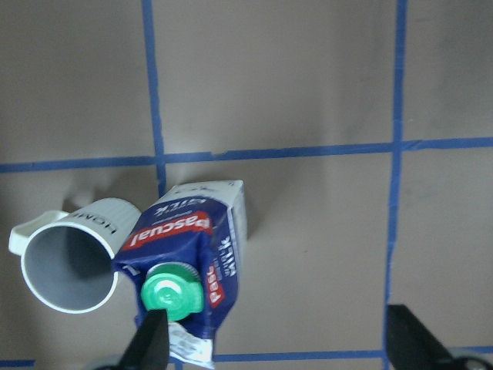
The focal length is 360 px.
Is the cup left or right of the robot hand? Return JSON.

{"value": "left"}

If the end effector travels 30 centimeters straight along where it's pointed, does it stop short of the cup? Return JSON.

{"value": false}

